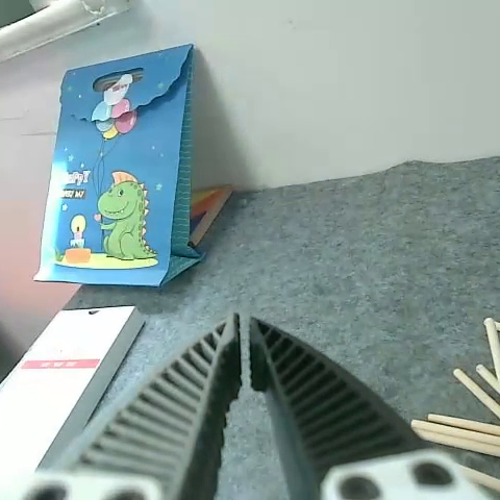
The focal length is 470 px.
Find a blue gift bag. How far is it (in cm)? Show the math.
Pixel: (116, 224)
Edges: (108, 62), (118, 284)
Span in the image = √((118 − 108)² + (284 − 62)²) = 222 px
Physical span ≈ 26.0 cm
Distance from the camera = focal length × physical span ÷ span in the image = 470 × 26.0 ÷ 222 = 55.0 cm
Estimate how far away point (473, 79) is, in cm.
44.7
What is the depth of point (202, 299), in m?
0.470
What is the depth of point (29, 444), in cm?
37.0
